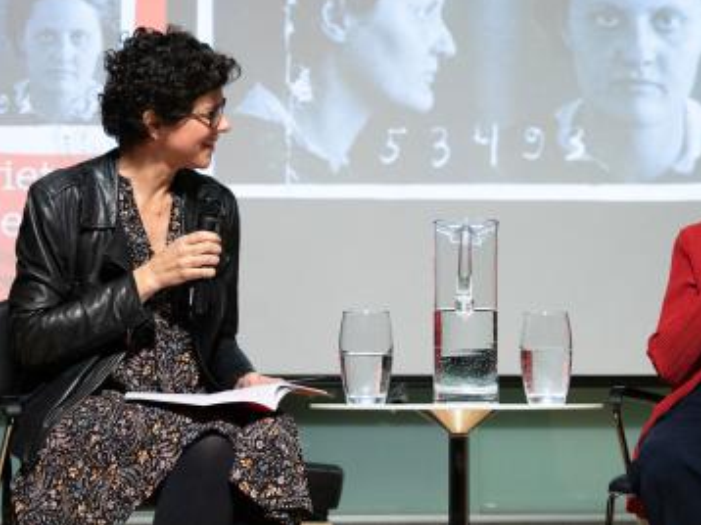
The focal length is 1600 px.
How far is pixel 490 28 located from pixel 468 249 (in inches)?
95.0

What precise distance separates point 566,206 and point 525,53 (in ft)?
1.46

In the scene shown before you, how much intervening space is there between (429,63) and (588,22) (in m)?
0.46

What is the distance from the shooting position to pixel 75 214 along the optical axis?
271cm

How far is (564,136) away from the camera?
4.48m

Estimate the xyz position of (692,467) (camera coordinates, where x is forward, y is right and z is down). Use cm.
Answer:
(257, 55, 33)

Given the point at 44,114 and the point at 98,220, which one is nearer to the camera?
the point at 98,220

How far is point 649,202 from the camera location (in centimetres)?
447

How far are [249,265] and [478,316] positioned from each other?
93.3 inches

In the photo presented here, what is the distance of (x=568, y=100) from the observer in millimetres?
4491

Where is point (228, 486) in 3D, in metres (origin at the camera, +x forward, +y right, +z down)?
(2.44, -0.19, 0.34)

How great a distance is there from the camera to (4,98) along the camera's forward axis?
14.5ft

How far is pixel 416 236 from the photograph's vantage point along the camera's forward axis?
447 centimetres

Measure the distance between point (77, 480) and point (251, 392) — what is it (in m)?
0.32

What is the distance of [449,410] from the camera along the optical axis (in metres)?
2.09

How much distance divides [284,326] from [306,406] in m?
0.24

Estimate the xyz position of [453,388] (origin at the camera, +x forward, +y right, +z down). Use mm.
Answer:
(2148, 138, 170)

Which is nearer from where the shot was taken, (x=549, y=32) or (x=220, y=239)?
(x=220, y=239)

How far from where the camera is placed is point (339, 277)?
4456 millimetres

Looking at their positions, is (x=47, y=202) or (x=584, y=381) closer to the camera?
(x=47, y=202)

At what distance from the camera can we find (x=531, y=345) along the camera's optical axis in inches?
84.5
